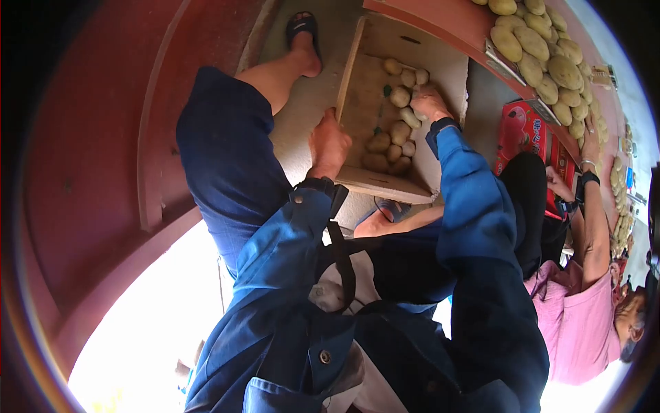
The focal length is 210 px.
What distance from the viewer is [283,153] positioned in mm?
627

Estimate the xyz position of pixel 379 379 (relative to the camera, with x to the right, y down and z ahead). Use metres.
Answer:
(0.035, 0.156, 0.154)

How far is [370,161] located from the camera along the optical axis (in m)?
0.619

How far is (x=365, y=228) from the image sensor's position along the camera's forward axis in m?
0.640

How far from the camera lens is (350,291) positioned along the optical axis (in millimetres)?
356

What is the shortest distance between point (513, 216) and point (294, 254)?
0.318m

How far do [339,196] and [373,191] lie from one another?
0.289 ft

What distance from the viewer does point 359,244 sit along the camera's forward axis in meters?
0.456

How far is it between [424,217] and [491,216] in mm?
231

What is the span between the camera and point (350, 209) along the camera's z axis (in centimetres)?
70.7

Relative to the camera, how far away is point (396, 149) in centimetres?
61.3

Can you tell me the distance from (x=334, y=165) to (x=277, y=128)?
0.330 metres

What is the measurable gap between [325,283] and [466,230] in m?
0.252

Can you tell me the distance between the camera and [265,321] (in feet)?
0.686

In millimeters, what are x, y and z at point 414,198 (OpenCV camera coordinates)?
(157, -36, 449)

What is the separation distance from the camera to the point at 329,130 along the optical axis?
377 mm

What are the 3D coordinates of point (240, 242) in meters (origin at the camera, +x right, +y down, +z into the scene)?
(-0.151, 0.042, 0.287)
